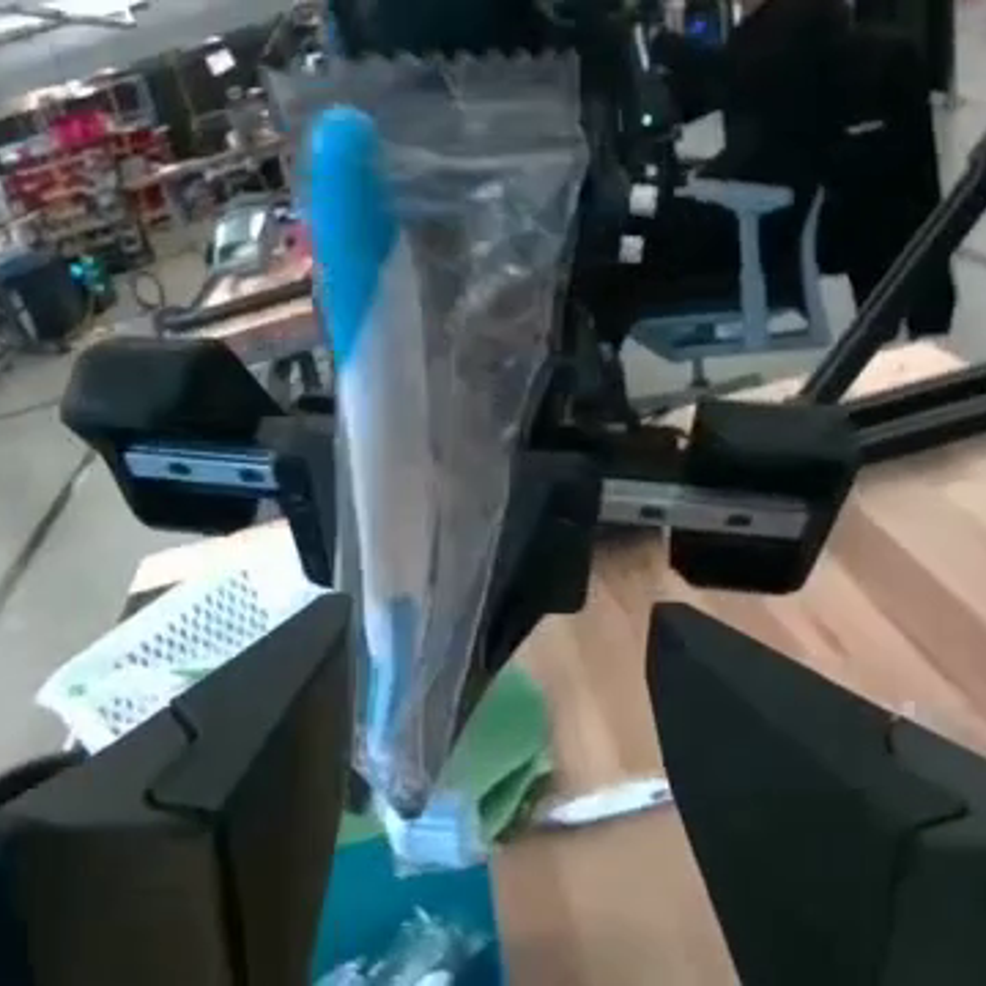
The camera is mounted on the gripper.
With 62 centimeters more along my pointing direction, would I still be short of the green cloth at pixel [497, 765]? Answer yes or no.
no

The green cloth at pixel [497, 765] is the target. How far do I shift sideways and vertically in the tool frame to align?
2.7 centimeters to the right, then 24.8 centimeters down

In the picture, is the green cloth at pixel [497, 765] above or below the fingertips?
below

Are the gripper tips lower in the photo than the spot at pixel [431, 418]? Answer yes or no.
yes

